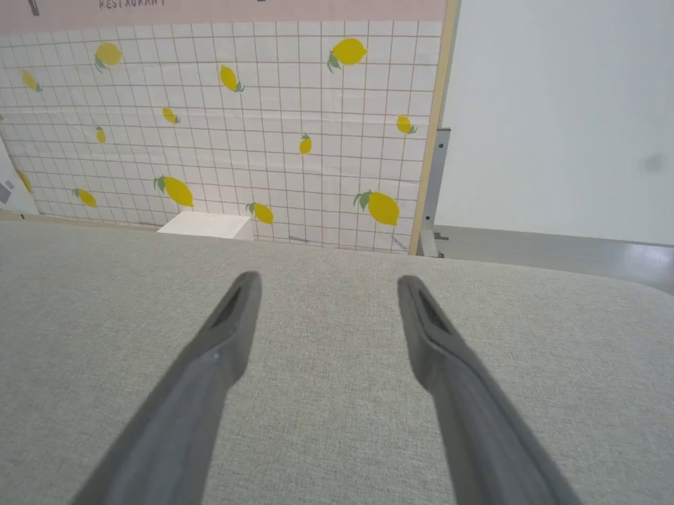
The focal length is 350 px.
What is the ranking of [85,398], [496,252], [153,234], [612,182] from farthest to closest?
[496,252]
[612,182]
[153,234]
[85,398]

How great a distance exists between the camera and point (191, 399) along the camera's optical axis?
0.209ft

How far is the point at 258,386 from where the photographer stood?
24.8 cm

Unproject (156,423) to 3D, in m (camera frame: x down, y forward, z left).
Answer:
(0.030, 0.059, 0.032)

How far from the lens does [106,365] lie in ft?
0.84

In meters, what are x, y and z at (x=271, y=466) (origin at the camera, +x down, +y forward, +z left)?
(0.127, 0.202, 0.039)

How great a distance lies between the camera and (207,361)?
7.1 cm

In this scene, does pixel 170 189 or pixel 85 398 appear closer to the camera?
pixel 85 398

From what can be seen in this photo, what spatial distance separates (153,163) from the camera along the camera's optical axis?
0.96 metres

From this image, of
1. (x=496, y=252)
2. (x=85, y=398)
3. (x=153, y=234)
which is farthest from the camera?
(x=496, y=252)

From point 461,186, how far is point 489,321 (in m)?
0.79

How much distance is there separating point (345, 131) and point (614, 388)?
0.71 meters

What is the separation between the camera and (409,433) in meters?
0.22

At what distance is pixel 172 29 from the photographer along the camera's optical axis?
0.77m

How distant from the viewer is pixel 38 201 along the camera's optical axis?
111.8 cm

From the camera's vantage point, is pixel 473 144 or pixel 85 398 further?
pixel 473 144

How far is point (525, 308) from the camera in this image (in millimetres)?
342

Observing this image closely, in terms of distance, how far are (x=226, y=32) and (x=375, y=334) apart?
78.0 cm

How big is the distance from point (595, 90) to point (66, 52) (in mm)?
1337

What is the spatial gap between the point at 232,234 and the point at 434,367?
2.899 feet

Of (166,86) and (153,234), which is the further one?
(166,86)

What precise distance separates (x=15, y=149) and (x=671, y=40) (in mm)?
1810

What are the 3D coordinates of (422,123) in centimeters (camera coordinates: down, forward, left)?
(-29.3, 79.3, -19.3)
